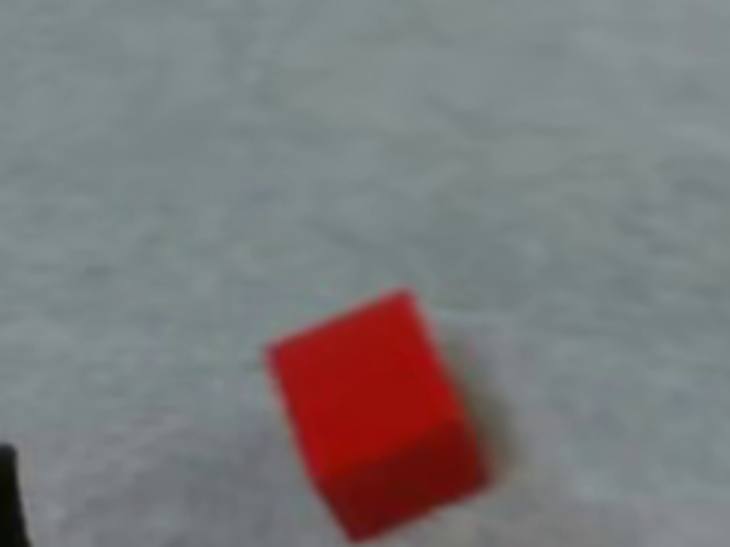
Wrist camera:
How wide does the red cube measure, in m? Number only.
0.038
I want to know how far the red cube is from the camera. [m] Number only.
0.427
